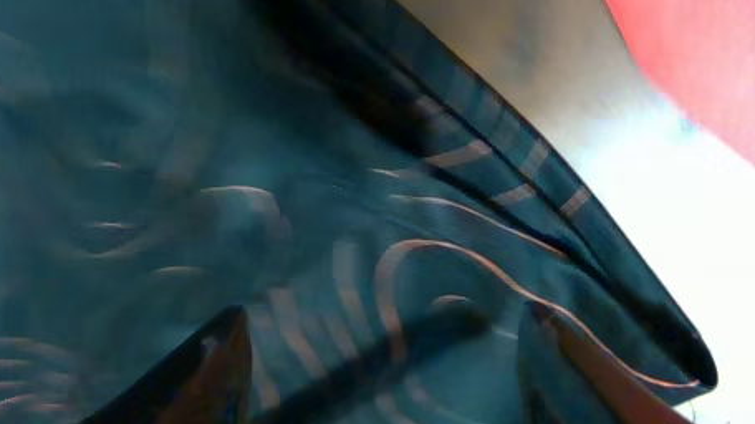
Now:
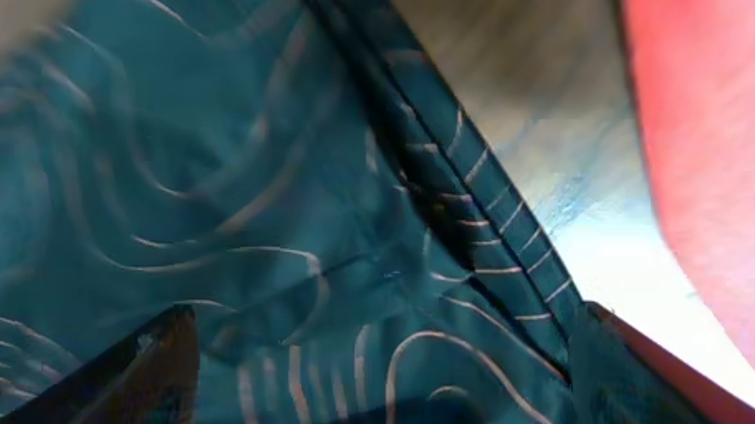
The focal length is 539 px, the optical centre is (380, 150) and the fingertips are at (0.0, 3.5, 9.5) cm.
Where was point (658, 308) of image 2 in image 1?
[658, 151]
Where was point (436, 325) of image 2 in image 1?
[412, 231]
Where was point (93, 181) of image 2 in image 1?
[34, 175]
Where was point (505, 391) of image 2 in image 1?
[504, 285]
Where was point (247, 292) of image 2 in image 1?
[206, 247]
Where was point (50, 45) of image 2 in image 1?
out of view
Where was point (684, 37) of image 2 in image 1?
out of view
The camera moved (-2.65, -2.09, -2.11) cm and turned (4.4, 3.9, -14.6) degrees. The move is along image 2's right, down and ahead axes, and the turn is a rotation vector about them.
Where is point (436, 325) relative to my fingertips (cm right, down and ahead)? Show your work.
Match in image 1: (412, 231)
Lens distortion: small
Without the rotation = (412, 231) rotated by (-4.4, -3.9, 14.6) degrees = (349, 274)
Parallax in x = 349 - 436 = -87 px
Pixels from centre = 349 - 380 = -31 px
Depth = (focal length * move right - pixels from centre * move ahead) / parallax = (539 * (-2.65) - (-31) * (-2.11)) / (-87) = (-1428.35 - 65.41) / (-87) = -1493.76 / (-87) = 17.2 cm
Right of the camera = (x - centre x) * depth / focal length = (436 - 380) * 17.2 / 539 = 1.8 cm
Down from the camera = (y - centre y) * depth / focal length = (325 - 150) * 17.2 / 539 = 5.6 cm
Offset = (right, down, depth) - fingertips = (1.8, 5.6, 17.2) - (0.0, 3.5, 9.5) = (1.8, 2.1, 7.7) cm
Between the fingers? no
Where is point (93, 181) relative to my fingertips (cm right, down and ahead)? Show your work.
Match in image 1: (34, 175)
Lens distortion: small
Without the rotation = (34, 175) rotated by (-4.4, -3.9, 14.6) degrees = (-20, 121)
Parallax in x = -20 - 93 = -113 px
Pixels from centre = -20 - 380 = -400 px
Depth = (focal length * move right - pixels from centre * move ahead) / parallax = (539 * (-2.65) - (-400) * (-2.11)) / (-113) = (-1428.35 - 844) / (-113) = -2272.35 / (-113) = 20.1 cm
Right of the camera = (x - centre x) * depth / focal length = (93 - 380) * 20.1 / 539 = -10.7 cm
Down from the camera = (y - centre y) * depth / focal length = (181 - 150) * 20.1 / 539 = 1.2 cm
Offset = (right, down, depth) - fingertips = (-10.7, 1.2, 20.1) - (0.0, 3.5, 9.5) = (-10.7, -2.3, 10.6) cm
Between the fingers? no
